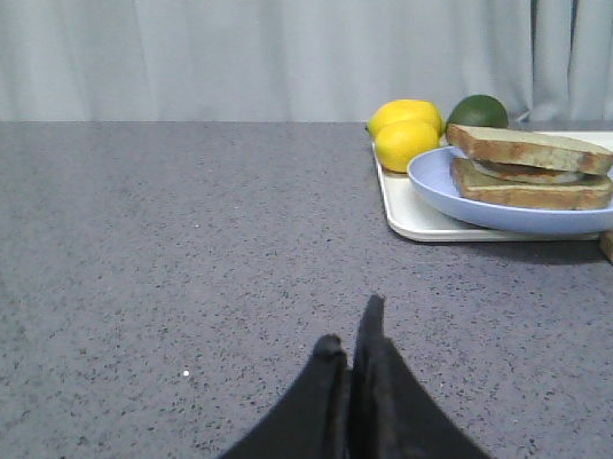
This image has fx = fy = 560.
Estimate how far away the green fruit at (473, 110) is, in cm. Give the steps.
True size ≈ 6.1 cm
Opposite edges: (454, 109), (507, 112)
Size in pixels = √((507 - 454)² + (112 - 109)²) = 53 px
Distance = focal length × true size / size in pixels = 560 × 6.1 / 53 = 64.5 cm
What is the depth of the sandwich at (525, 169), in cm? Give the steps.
True size ≈ 14.9 cm
Opposite edges: (451, 162), (609, 177)
Size in pixels = √((609 - 451)² + (177 - 162)²) = 159 px
Distance = focal length × true size / size in pixels = 560 × 14.9 / 159 = 52.5 cm
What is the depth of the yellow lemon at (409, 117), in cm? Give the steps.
True size ≈ 8.1 cm
Opposite edges: (370, 119), (440, 116)
Size in pixels = √((440 - 370)² + (119 - 116)²) = 70 px
Distance = focal length × true size / size in pixels = 560 × 8.1 / 70 = 64.8 cm
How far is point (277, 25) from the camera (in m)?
0.724
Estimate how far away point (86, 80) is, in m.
0.745
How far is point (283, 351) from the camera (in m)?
0.360
